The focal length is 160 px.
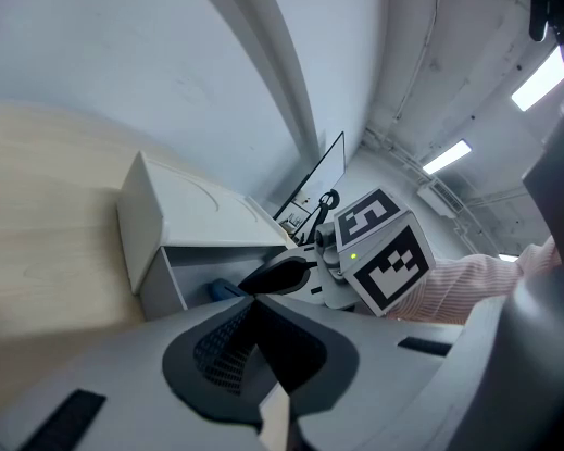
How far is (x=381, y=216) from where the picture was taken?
12.3 centimetres

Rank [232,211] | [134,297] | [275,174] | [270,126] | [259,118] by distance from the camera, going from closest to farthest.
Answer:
[134,297]
[232,211]
[259,118]
[270,126]
[275,174]

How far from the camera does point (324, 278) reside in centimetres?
15.3

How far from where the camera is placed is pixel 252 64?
1.911 feet

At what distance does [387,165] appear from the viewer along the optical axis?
3.495 metres

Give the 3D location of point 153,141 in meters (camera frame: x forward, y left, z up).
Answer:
(0.469, 0.490, 0.325)

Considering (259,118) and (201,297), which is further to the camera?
(259,118)

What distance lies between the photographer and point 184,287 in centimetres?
14.9

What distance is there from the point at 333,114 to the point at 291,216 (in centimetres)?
223.0

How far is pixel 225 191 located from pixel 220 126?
26.24 inches

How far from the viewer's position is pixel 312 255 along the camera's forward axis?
0.193 meters

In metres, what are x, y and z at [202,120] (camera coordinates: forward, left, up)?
(0.621, 0.361, 0.499)

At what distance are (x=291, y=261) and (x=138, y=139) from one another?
0.598 metres

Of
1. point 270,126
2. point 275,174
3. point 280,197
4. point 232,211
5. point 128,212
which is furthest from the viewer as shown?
point 280,197

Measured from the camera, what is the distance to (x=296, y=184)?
2.300 m

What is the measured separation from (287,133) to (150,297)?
4.705 ft

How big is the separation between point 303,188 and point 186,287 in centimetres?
149.2

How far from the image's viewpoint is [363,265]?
110 mm

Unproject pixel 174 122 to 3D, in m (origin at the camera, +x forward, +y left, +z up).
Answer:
(0.518, 0.441, 0.436)

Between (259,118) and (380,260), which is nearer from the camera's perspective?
(380,260)

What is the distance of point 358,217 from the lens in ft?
0.478

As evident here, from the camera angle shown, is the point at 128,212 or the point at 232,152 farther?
the point at 232,152

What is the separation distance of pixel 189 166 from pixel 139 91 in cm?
34.9
